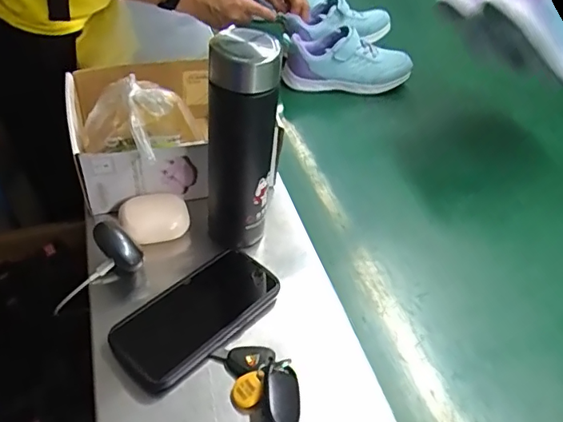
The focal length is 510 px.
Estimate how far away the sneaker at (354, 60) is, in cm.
85.7
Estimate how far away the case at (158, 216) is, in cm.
56.5
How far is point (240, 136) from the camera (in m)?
0.474
